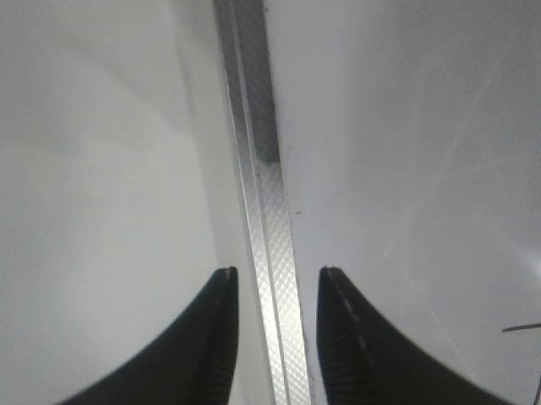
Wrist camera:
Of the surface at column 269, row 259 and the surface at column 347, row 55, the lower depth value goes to the surface at column 347, row 55.
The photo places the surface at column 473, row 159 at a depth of 17.3 cm.
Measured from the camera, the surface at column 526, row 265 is 19.1 cm away.
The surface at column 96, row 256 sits 17.8 cm from the camera.
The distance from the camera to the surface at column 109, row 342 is 19.2 cm.
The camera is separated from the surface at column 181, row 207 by 17.4 cm.
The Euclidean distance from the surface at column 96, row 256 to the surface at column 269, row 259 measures 7.4 cm.
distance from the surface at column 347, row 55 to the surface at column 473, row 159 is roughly 6.9 cm
